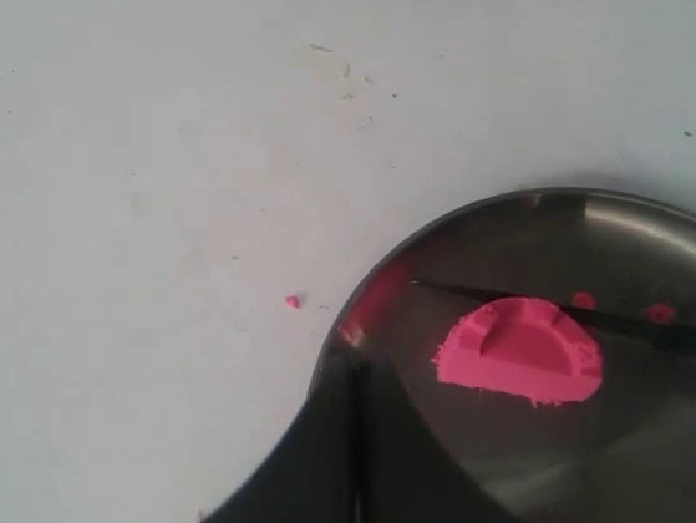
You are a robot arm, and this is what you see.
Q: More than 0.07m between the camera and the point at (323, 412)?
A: yes
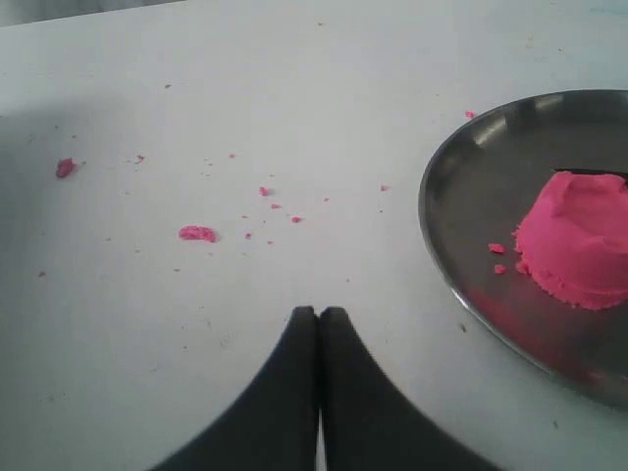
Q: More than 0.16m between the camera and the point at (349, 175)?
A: yes
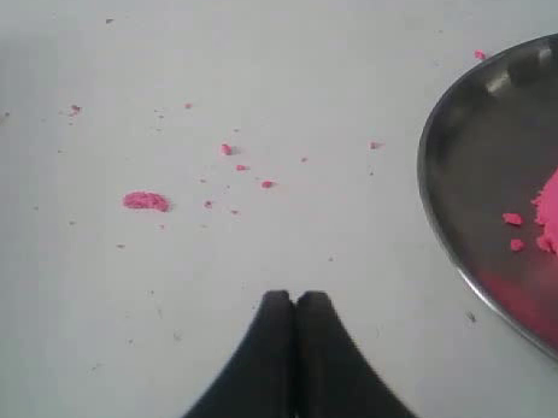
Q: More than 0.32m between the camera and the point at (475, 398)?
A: no
